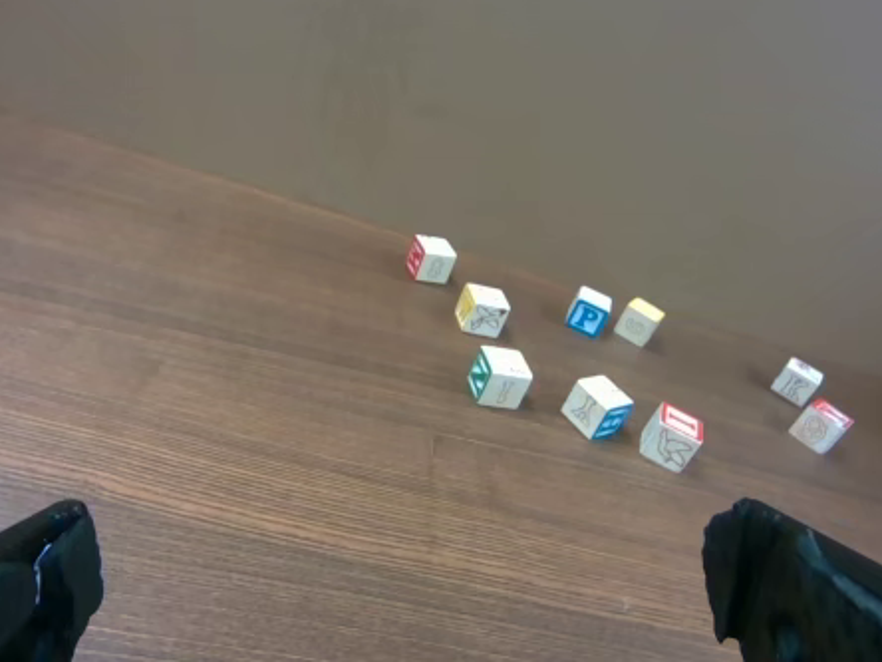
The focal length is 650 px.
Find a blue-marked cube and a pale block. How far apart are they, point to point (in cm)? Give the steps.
Blue-marked cube: pixel (596, 406), depth ≈ 43.1 cm
Pale block: pixel (481, 311), depth ≈ 49.8 cm
Offset in the image plane ≈ 9.5 cm
Depth offset = 49.8 - 43.1 = 6.7 cm
Straight-line distance = √(offset in the image plane² + depth offset²) = √(9.5² + 6.7²) = 11.6 cm
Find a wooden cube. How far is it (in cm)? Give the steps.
Pixel: (499, 376)
Opposite edges: (469, 373), (528, 381)
Apparent size = √((528 - 469)² + (381 - 373)²) = 60 px
True size ≈ 3.9 cm
Depth = focal length · true size / apparent size = 650 · 3.9 / 60 = 42.2 cm
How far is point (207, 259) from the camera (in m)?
0.475
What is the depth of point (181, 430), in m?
0.328
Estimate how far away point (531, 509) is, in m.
0.363
